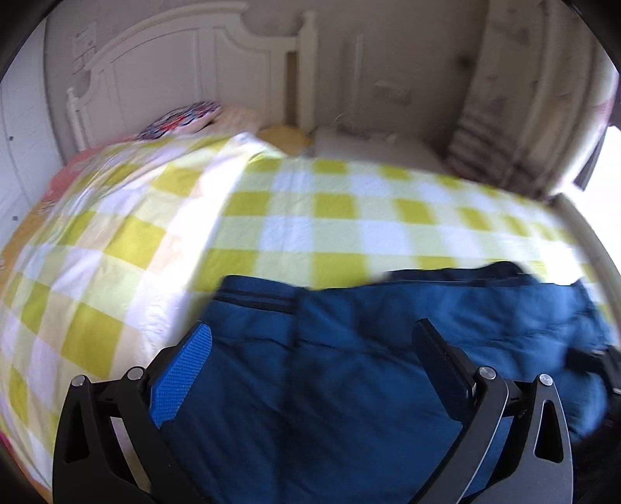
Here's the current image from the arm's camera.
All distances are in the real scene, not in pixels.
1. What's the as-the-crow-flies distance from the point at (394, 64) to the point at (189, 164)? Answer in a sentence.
As the crow flies, the point at (394, 64) to the point at (189, 164) is 99.0 centimetres.
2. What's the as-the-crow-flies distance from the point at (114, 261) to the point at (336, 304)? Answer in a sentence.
As the crow flies, the point at (114, 261) to the point at (336, 304) is 21.2 centimetres.
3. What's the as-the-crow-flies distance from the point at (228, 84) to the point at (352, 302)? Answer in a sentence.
As the crow flies, the point at (228, 84) to the point at (352, 302) is 110.8 centimetres.
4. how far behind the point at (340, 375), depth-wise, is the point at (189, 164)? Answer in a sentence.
The depth of the point at (189, 164) exceeds that of the point at (340, 375) by 16.7 centimetres.
